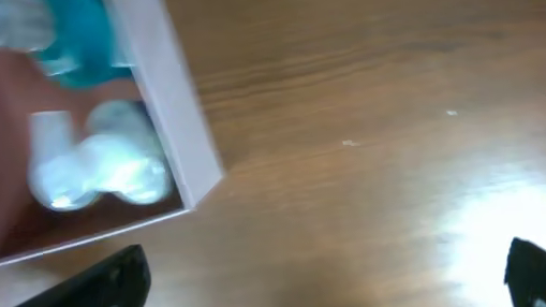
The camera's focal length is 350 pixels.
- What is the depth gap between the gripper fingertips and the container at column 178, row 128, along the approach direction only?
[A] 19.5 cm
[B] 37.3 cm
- [A]
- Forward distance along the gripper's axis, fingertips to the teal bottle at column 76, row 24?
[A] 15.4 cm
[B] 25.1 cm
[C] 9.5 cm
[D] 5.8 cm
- [A]
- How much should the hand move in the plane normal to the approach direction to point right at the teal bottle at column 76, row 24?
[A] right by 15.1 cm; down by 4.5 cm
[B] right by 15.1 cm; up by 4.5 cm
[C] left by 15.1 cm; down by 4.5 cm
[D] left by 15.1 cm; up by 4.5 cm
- [D]
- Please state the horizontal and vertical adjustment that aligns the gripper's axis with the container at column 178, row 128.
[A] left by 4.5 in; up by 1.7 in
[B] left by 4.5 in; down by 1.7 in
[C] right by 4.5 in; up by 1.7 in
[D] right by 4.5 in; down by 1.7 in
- [B]
